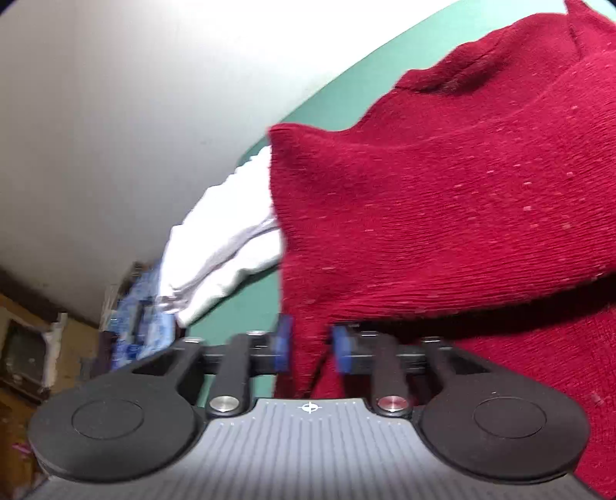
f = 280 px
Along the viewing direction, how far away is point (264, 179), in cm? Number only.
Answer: 27.2
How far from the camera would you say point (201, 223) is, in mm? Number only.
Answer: 324
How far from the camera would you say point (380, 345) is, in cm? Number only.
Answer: 9.1
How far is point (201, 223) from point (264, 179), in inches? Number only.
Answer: 4.1
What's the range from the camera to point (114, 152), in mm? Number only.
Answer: 542
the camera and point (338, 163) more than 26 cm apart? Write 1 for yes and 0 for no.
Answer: 0
